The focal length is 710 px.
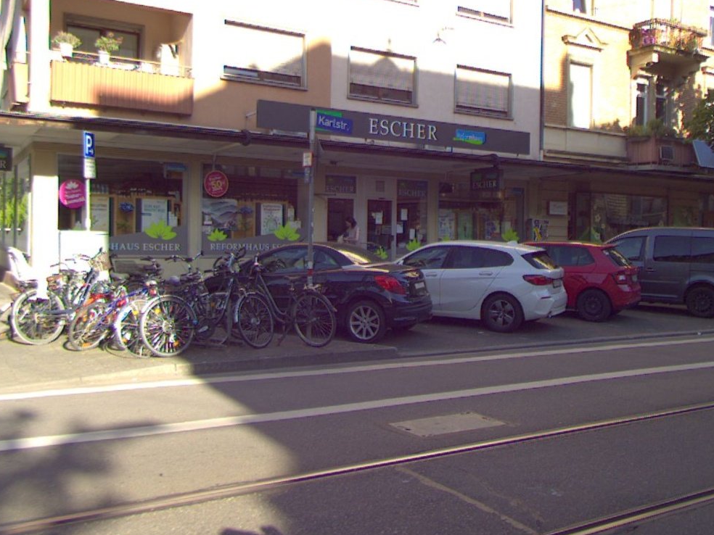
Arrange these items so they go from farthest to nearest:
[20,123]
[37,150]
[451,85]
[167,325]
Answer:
1. [451,85]
2. [37,150]
3. [20,123]
4. [167,325]

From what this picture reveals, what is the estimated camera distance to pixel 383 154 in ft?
62.3

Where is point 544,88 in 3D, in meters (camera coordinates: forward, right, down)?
(22.98, 6.07, -5.59)

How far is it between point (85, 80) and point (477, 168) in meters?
10.8

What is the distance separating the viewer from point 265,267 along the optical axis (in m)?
9.50

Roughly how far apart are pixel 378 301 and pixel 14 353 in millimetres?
4801

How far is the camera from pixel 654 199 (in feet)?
87.6

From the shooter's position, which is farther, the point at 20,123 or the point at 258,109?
the point at 258,109

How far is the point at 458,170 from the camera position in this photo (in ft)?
70.0

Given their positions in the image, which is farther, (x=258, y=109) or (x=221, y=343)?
(x=258, y=109)

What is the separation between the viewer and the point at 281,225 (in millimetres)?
18151

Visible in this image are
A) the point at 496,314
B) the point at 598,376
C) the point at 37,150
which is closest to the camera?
the point at 598,376

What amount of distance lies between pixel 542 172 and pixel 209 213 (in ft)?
37.0

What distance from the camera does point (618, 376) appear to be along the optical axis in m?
7.87

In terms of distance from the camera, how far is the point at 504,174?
73.4 feet

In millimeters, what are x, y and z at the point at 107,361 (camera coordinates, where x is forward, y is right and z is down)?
(7998, -2773, 998)

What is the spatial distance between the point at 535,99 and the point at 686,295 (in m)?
9.66

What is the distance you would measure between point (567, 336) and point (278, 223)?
8.87 meters

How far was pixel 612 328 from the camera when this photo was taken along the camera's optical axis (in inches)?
473

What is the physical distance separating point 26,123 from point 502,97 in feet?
45.8

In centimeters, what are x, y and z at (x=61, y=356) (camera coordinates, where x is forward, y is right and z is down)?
(840, -346, 99)

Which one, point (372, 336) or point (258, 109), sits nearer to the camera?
point (372, 336)

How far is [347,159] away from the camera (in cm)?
1923
